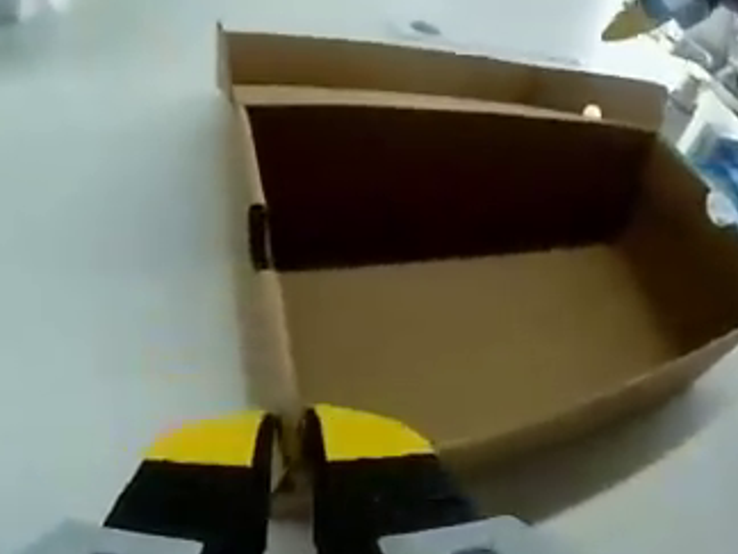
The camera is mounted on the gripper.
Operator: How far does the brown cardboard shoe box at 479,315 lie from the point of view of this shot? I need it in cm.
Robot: ~26.5 cm.
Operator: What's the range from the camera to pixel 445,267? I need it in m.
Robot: ~0.281 m.
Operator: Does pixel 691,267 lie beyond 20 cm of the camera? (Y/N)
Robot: Y.
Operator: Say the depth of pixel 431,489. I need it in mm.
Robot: ~83 mm.
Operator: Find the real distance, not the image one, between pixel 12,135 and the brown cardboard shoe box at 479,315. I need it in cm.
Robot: ~33.1 cm.
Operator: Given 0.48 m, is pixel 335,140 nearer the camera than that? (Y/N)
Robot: Y.
